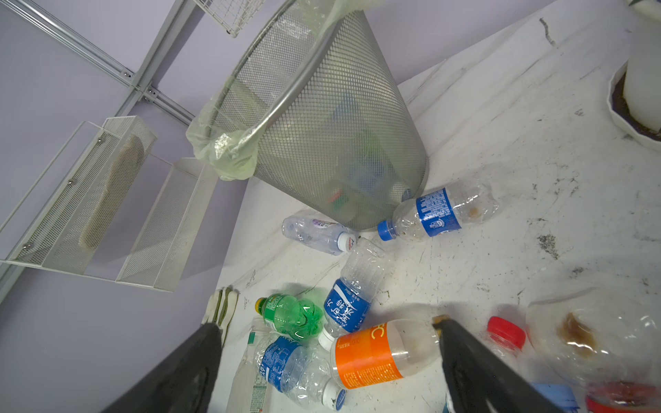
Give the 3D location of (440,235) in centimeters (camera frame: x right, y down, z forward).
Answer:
(17.0, 5.0, 34.7)

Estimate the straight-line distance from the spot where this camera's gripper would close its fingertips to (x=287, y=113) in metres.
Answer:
0.172

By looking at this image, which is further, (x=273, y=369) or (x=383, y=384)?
(x=273, y=369)

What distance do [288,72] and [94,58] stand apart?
577mm

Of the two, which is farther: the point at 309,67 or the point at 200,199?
the point at 200,199

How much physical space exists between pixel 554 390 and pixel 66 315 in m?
0.810

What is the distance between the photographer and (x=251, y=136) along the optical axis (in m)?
0.213

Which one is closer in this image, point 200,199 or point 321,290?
point 321,290

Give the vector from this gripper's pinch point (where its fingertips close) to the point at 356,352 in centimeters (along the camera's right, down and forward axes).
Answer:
(3.9, 13.0, 19.9)

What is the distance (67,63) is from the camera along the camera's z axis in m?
0.568

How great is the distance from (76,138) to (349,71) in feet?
2.305

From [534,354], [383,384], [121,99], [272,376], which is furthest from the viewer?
[121,99]

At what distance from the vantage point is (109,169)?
47.7cm

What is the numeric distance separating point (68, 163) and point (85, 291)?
277mm

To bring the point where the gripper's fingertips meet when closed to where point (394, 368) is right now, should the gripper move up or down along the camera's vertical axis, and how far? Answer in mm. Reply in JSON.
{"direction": "down", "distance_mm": 133}

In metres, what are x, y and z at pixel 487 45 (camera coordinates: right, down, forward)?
(0.301, -0.271, 0.433)

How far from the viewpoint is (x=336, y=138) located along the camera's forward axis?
0.831 ft

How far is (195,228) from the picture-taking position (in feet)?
1.964

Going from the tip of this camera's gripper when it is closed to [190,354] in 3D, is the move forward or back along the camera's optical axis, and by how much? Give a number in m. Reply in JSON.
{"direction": "back", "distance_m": 0.017}

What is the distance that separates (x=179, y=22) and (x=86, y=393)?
0.773 metres

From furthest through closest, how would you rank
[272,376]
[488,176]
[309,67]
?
1. [272,376]
2. [488,176]
3. [309,67]

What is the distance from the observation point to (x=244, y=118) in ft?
1.301

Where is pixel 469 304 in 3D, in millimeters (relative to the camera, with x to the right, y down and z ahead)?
(179, 123, 291)

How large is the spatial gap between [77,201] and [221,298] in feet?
1.272

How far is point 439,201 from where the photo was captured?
0.307 metres

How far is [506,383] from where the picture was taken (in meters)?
0.060

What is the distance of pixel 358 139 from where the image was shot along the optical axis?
0.269m
